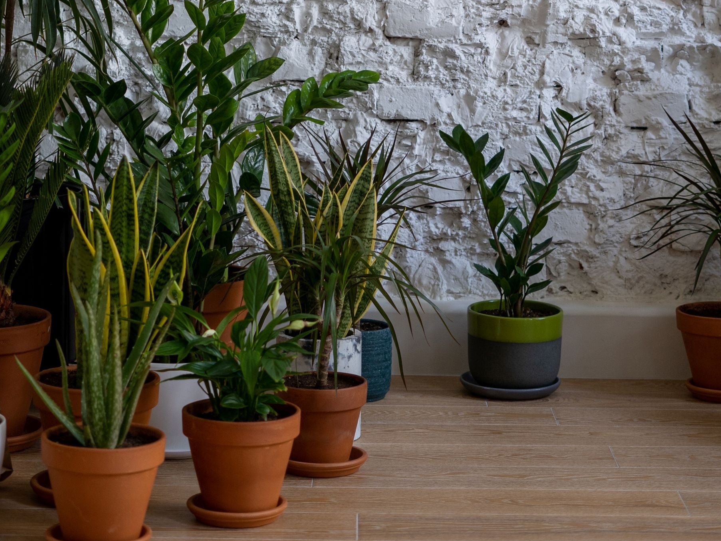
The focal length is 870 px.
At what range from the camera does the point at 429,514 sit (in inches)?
74.3

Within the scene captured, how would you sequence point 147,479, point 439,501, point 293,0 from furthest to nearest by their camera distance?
point 293,0
point 439,501
point 147,479

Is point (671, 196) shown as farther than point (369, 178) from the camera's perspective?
Yes

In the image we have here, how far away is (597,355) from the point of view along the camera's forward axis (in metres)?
3.07

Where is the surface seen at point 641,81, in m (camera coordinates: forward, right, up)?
(3.00, 0.95, 0.64)

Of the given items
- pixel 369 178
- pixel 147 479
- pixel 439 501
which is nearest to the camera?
pixel 147 479

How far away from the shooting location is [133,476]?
5.26ft

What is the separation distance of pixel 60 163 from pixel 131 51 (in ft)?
2.93

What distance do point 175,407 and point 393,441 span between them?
1.95 ft

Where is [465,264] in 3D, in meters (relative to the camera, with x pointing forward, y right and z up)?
(3.09, 0.37, 0.02)

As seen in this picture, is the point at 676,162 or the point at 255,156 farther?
the point at 676,162

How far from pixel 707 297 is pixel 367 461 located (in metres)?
1.52

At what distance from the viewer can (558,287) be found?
3.10 m

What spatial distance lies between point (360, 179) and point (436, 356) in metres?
0.96

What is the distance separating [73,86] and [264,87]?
26.0 inches

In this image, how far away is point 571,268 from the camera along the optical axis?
309 centimetres

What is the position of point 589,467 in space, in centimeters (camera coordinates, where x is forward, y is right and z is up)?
(220, 57, -49)

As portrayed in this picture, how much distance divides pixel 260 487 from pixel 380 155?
1.29 metres

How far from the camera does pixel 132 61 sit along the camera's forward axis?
7.30 ft

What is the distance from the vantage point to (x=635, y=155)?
9.94 feet

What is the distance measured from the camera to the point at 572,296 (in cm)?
311

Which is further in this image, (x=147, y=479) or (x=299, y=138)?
(x=299, y=138)

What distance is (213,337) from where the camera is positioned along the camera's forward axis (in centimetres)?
186
